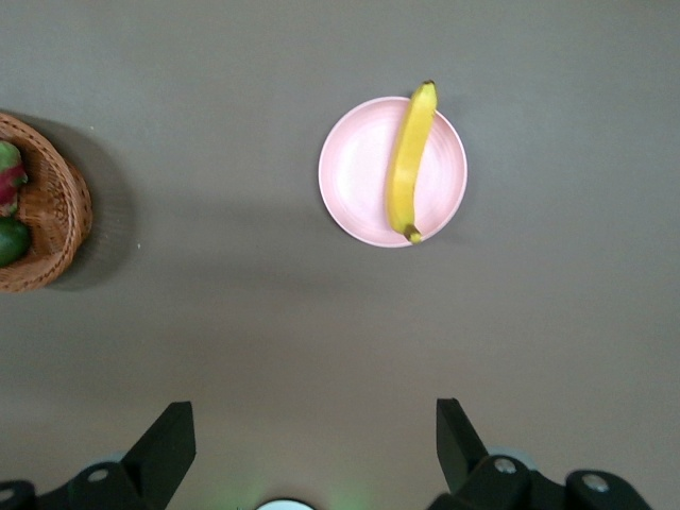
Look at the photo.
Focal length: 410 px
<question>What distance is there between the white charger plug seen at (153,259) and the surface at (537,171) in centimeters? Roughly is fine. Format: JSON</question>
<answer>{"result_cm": null}</answer>
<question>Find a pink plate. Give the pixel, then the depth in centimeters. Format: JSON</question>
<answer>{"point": [356, 175], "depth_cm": 57}</answer>
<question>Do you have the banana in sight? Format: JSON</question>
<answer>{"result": true}</answer>
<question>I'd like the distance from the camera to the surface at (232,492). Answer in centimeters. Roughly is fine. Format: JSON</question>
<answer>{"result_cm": 71}</answer>
